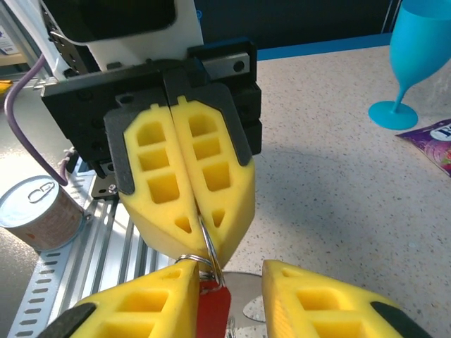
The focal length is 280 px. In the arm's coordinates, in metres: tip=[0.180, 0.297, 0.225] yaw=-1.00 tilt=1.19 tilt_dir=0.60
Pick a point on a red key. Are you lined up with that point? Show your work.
Red key: pixel (212, 313)
Going straight down, the gripper lands at: (230, 274)
Offset right in the image ≈ -0.008 m
Offset up in the image ≈ -0.008 m
Image right, in the arm's axes = (cos(yaw), sin(yaw)) = (cos(-1.00), sin(-1.00)) = (0.540, -0.841)
Image up, in the arm's axes = (-sin(yaw), cos(yaw)) = (0.841, 0.540)
Move = offset right × image right + offset up × image up = -0.008 × (0.540, -0.841) + (-0.008) × (0.841, 0.540) = (-0.011, 0.002) m
New position = tip + move = (0.180, 0.297) + (-0.011, 0.002) = (0.169, 0.299) m
Length of the move = √((-0.011)² + 0.002²) = 0.011 m
Lined up (within 0.02 m)? 0.011 < 0.02, so yes
